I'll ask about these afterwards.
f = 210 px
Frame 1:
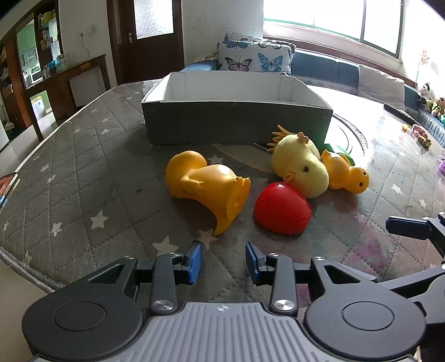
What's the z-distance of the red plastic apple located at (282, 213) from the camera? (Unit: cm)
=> 18.4 centimetres
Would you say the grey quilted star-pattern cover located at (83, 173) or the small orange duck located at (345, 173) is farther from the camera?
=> the grey quilted star-pattern cover
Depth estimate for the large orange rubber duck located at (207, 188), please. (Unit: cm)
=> 17.6 centimetres
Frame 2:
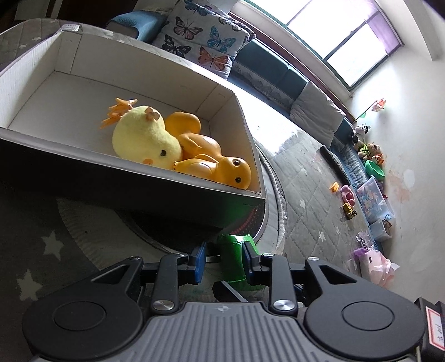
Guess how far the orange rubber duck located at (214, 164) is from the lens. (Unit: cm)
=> 18.8 centimetres
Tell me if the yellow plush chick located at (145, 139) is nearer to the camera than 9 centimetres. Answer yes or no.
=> no
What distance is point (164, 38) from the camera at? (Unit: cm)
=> 106.9 centimetres
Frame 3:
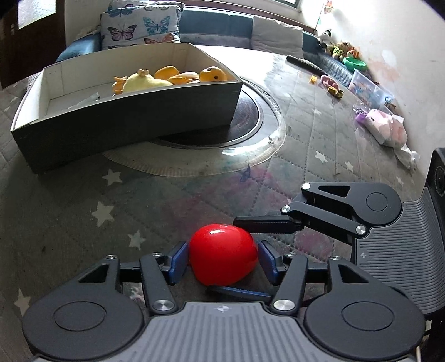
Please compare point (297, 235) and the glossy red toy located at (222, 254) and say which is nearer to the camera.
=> the glossy red toy located at (222, 254)
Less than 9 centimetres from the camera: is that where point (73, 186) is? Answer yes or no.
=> no
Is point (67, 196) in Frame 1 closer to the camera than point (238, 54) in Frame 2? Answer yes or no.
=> yes
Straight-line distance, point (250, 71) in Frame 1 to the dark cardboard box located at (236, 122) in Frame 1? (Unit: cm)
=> 19.9 centimetres
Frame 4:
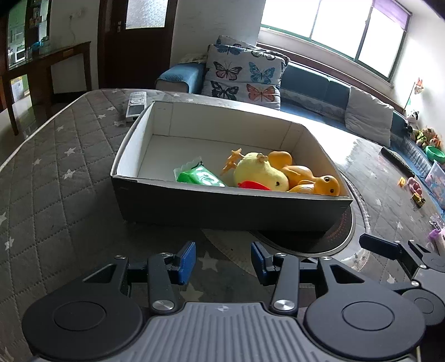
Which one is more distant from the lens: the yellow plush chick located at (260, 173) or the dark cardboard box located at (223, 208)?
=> the yellow plush chick
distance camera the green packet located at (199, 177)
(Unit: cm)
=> 25.0 centimetres
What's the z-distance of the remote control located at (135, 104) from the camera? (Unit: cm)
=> 42.3 centimetres
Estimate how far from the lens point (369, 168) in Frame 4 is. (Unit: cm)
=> 44.7 centimetres
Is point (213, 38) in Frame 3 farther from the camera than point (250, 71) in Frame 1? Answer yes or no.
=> yes
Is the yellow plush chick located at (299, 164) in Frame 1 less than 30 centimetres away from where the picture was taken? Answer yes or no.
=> yes
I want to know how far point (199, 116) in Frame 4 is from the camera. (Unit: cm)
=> 33.1 centimetres
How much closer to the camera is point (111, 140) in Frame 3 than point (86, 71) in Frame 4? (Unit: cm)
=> 140.8 centimetres
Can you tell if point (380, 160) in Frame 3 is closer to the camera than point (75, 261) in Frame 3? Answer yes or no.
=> no
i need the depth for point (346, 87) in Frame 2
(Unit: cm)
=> 233.3 centimetres
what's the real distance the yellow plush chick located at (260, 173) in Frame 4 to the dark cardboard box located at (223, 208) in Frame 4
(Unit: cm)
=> 7.5 centimetres
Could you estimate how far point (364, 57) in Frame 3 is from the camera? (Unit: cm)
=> 148.1 centimetres
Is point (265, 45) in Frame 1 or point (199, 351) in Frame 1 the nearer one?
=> point (199, 351) in Frame 1
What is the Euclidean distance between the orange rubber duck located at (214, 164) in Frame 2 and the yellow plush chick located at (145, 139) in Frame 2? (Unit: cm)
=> 6.7 centimetres
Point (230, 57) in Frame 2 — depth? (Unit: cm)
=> 128.0 centimetres
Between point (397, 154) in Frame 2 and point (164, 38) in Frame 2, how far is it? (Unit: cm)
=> 247.3 centimetres
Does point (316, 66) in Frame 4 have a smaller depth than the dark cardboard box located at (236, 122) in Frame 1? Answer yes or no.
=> no
